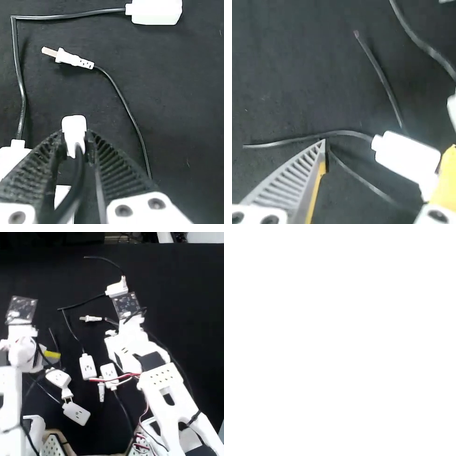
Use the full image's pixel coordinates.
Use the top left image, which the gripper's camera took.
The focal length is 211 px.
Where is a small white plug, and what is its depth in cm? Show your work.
Position in the image: (73, 130)
Opposite edges: (64, 137), (85, 135)
Apparent size = sqrt((85 - 64)^2 + (137 - 135)^2) = 21 px
Real size: about 1.3 cm
Distance from the camera = focal length * real size / apparent size = 211 * 1.3 / 21 = 13.1 cm
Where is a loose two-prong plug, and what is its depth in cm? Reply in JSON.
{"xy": [67, 56], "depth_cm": 20.7}
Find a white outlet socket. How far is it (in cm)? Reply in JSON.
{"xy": [154, 11], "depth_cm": 21.9}
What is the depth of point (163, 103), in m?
0.209
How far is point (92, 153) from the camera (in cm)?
12.0
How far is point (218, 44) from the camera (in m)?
0.222
